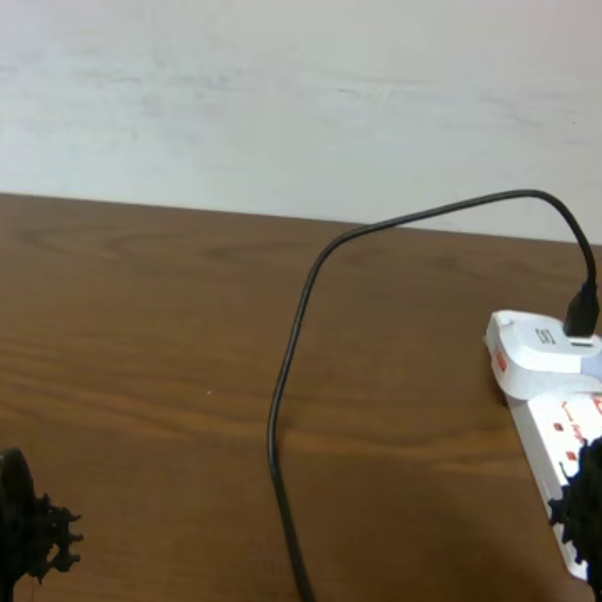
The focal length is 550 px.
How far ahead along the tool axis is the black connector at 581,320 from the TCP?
227 mm
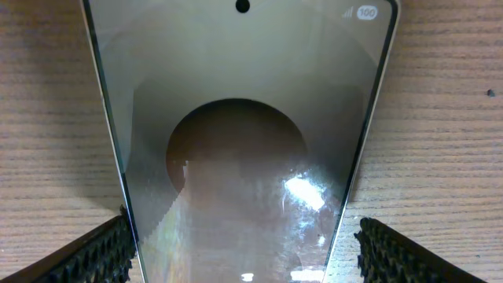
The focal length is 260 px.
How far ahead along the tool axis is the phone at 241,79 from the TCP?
6 mm
